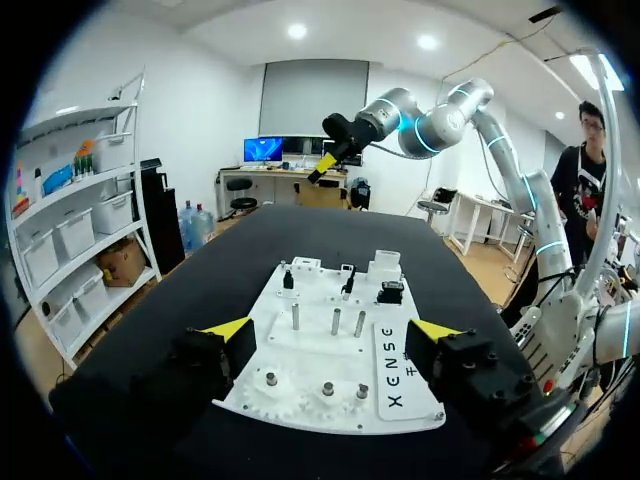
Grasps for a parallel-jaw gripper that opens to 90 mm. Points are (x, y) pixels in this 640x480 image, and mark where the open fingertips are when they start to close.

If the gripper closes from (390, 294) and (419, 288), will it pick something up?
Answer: No

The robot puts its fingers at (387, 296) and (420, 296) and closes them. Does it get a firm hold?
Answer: No

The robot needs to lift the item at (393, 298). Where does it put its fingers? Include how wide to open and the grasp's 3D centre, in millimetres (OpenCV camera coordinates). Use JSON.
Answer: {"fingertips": [[371, 302], [405, 296]], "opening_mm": 62, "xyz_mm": [92, 86, 312]}

